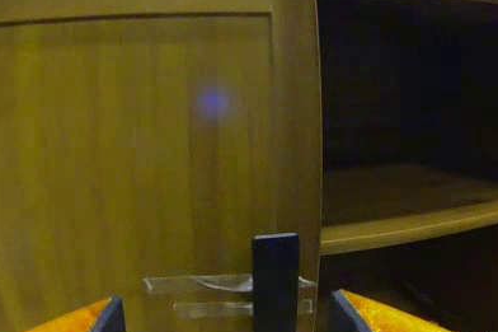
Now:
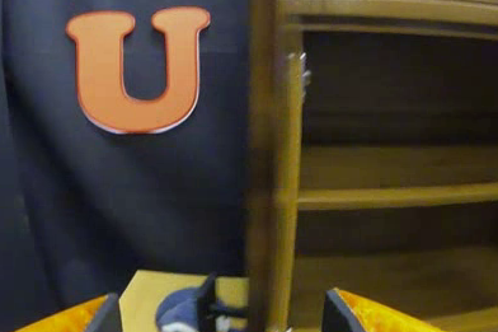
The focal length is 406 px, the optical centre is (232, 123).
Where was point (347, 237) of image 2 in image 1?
hidden
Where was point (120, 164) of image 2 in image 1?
out of view
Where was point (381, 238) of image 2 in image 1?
hidden
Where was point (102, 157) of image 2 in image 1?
out of view
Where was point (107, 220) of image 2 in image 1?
out of view
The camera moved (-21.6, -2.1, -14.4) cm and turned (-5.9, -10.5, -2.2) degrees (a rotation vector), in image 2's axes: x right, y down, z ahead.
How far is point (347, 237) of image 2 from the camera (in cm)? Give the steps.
Same point in image 1: hidden, so can't triangulate
Estimated depth ≈ 77.3 cm
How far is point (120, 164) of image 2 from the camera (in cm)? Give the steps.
Same point in image 1: out of view, so can't triangulate
Estimated depth ≈ 85.4 cm
